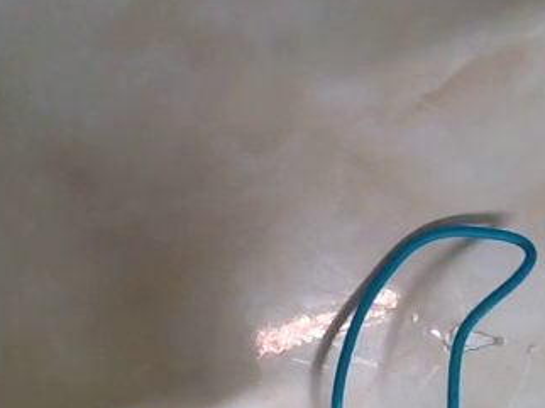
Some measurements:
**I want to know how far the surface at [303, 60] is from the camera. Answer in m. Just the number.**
0.103

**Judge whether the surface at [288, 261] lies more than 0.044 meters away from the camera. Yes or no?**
Yes

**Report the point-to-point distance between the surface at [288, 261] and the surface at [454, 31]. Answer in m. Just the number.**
0.045

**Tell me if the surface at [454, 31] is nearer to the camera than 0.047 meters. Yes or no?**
No

